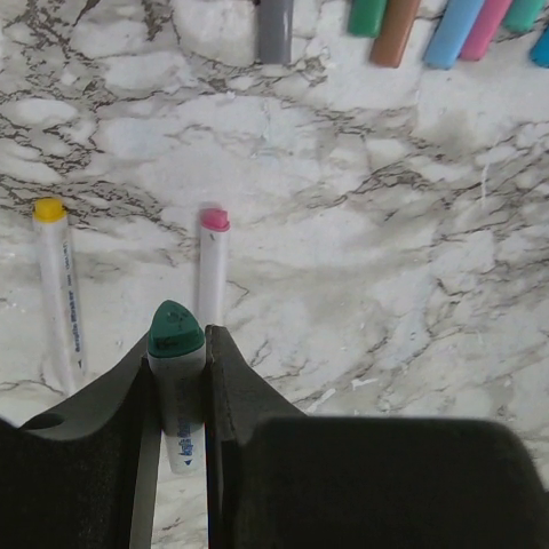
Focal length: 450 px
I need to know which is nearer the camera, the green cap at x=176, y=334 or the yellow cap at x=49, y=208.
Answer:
green cap
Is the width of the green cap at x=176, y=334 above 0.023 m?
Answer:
no
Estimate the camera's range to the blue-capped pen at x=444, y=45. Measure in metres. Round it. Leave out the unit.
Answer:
0.19
